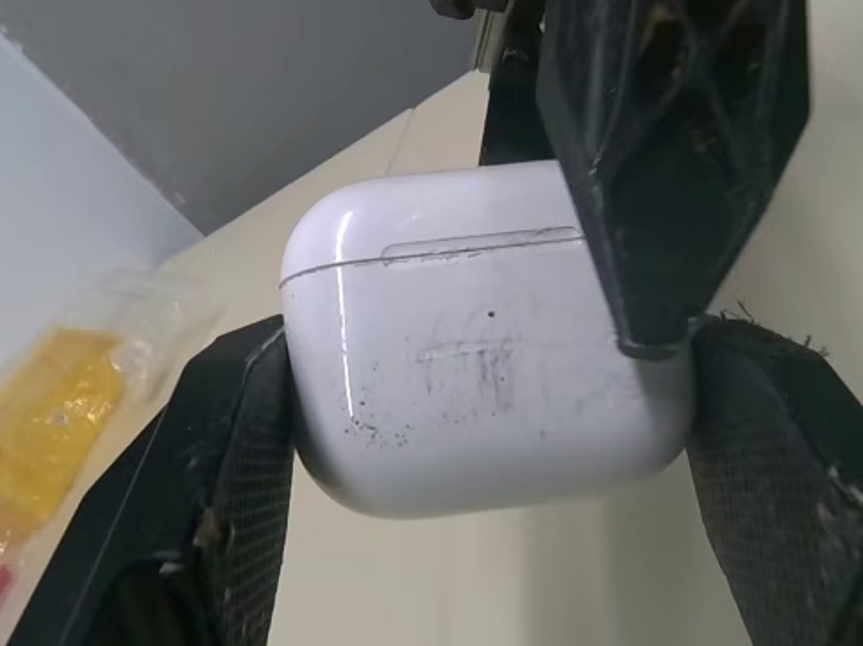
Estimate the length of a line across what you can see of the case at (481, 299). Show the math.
Actual size ≈ 4.3 cm
Endpoints: (466, 170), (506, 505)
Size in pixels = √((506 - 466)² + (505 - 170)²) = 337 px
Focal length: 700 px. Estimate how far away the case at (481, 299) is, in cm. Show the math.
Depth = focal length × actual size / size in pixels = 700 × 4.3 / 337 = 8.9 cm
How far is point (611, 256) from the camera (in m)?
0.070
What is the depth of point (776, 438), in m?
0.069
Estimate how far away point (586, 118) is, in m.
0.066
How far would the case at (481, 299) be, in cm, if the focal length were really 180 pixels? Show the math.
Depth = focal length × actual size / size in pixels = 180 × 4.3 / 337 = 2.3 cm
